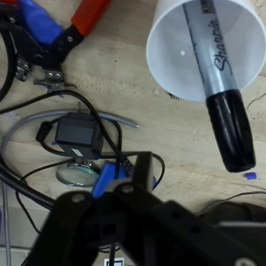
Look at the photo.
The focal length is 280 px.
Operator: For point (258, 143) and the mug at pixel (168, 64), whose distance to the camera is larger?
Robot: point (258, 143)
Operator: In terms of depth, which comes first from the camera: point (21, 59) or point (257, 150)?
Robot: point (21, 59)
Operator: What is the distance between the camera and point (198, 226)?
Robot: 8.5cm
